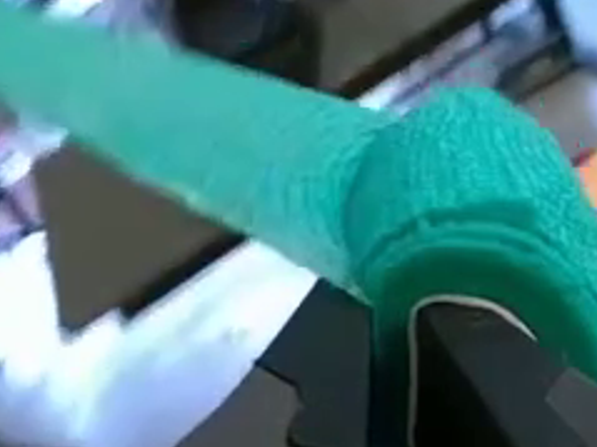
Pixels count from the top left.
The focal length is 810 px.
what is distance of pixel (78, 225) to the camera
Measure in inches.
The depth is 44.3 in.

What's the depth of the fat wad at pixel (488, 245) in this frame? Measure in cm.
That's 9.1 cm.

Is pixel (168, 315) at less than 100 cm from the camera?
No

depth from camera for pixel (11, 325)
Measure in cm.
Depth: 298.3 cm.

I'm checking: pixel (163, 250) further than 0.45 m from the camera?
Yes

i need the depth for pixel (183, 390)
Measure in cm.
It's 225.8 cm away.

